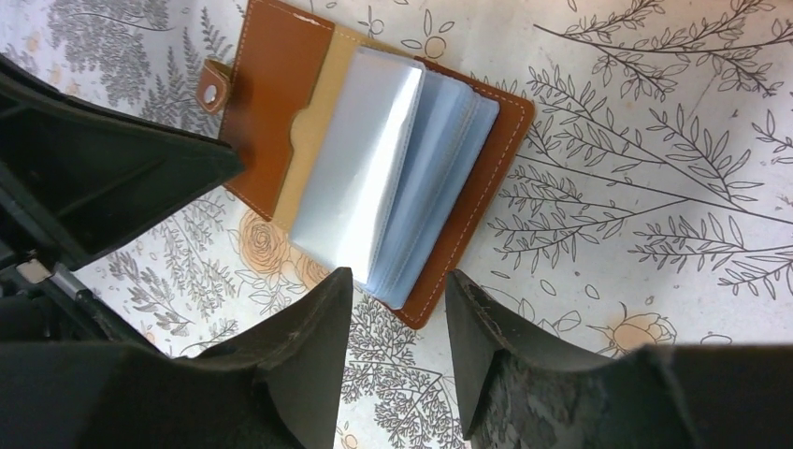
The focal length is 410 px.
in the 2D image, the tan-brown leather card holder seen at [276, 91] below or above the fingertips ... Above.
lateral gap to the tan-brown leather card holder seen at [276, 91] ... Left: 6.2 centimetres.
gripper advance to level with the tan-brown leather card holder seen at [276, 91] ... 10.2 centimetres.
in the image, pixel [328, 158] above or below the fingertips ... Above.
